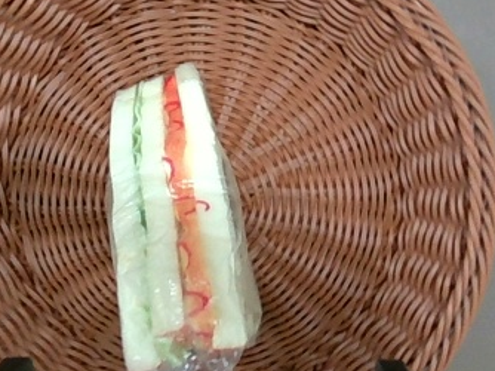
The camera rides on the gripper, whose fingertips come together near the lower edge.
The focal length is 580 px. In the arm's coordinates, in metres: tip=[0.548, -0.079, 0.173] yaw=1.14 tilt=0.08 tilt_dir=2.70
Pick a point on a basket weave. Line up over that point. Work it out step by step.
Basket weave: at (344, 94)
Spot straight below the gripper: (218, 313)
Gap right in the image: about 0.065 m
Gap up in the image: about 0.087 m
Image right, in the arm's axes = (cos(yaw), sin(yaw)) = (cos(1.14), sin(1.14)) = (0.418, 0.909)
Image up, in the arm's axes = (-sin(yaw), cos(yaw)) = (-0.909, 0.418)
Move = gap right * image right + gap up * image up = 0.065 * (0.418, 0.909) + 0.087 * (-0.909, 0.418) = (-0.052, 0.095) m
New position = tip + move = (0.548, -0.079) + (-0.052, 0.095) = (0.496, 0.016) m
Length of the move = sqrt((-0.052)^2 + 0.095^2) = 0.108 m
Already lined up (within 0.02 m)? 0.108 >= 0.02, so no
